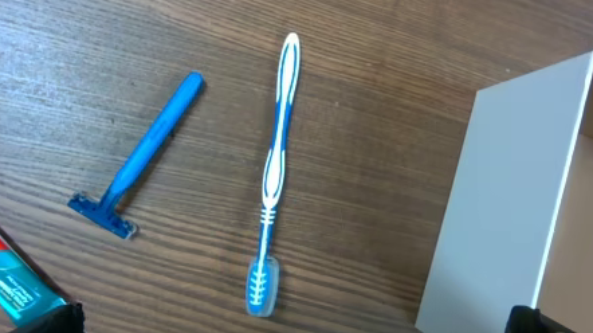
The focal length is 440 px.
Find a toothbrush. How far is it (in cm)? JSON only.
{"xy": [262, 281], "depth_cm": 27.2}
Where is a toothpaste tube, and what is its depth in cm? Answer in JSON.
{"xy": [26, 298], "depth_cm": 25.3}
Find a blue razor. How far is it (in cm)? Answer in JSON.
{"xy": [98, 211], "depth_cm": 26.1}
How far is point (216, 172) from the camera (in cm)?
28.9
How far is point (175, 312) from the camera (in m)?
0.281
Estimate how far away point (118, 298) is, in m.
0.275
